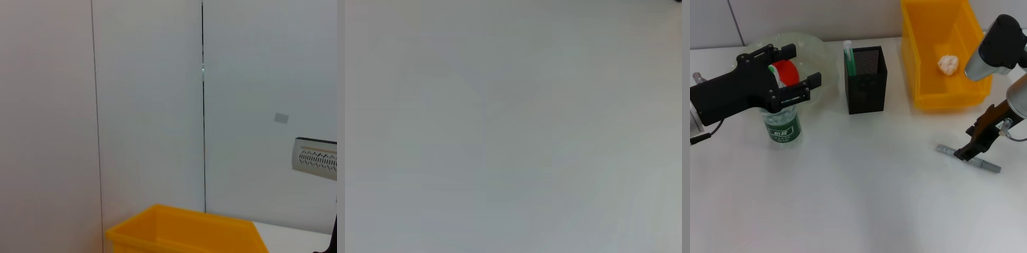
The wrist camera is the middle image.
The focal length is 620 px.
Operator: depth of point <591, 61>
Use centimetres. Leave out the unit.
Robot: 25
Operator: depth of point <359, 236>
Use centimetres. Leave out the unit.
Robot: 24
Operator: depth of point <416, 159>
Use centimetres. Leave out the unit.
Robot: 24
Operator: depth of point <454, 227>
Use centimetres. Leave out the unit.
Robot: 23
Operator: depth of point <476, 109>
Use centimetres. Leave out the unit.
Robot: 25
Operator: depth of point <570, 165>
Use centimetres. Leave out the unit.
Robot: 24
